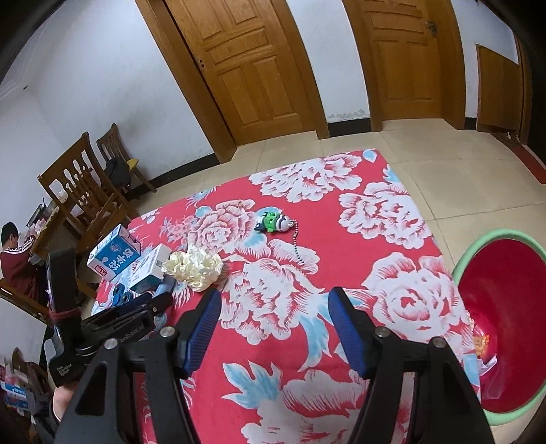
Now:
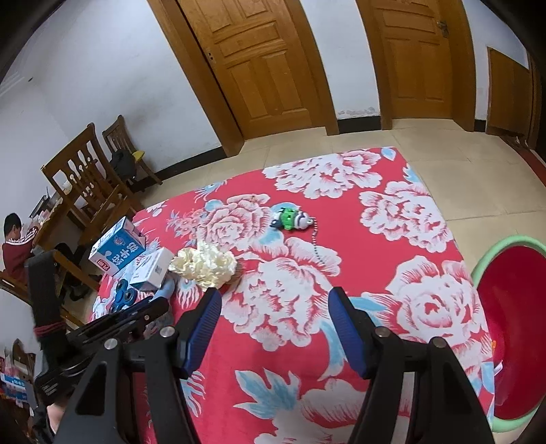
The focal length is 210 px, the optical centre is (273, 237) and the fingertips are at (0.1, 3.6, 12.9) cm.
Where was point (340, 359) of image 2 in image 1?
[318, 350]
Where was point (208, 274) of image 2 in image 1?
[196, 274]
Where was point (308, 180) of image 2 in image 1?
[291, 185]
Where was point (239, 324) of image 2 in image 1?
[226, 321]
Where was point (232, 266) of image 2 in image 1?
[218, 267]
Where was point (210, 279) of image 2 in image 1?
[199, 279]
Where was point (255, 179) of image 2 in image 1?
[242, 185]
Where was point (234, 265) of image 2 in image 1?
[220, 266]
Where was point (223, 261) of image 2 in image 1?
[210, 263]
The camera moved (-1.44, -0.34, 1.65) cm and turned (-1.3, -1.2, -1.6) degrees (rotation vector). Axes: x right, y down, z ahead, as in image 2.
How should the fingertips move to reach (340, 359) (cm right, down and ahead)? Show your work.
Match in image 1: (318, 350)
Lens distortion: too large to triangulate
Depth ≈ 13.8 cm
Right of the camera ≈ 5.2 cm
Down from the camera ≈ 9.5 cm
Offset = (right, down, depth) − fingertips = (5.2, 9.5, 13.8) − (0.1, 3.6, 12.9) = (5.1, 5.9, 0.9) cm
Between the fingers? no
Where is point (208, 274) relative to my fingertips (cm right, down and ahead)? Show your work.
Match in image 1: (196, 274)
Lens distortion: small
Without the rotation = (196, 274) rotated by (1.3, 1.2, 1.6) degrees = (200, 267)
Shift in x = 200 − 208 = -8 px, too small to triangulate
Depth ≈ 19.0 cm
Right of the camera ≈ -6.2 cm
Down from the camera ≈ 3.5 cm
Offset = (right, down, depth) − fingertips = (-6.2, 3.5, 19.0) − (0.1, 3.6, 12.9) = (-6.3, -0.1, 6.1) cm
Between the fingers? no
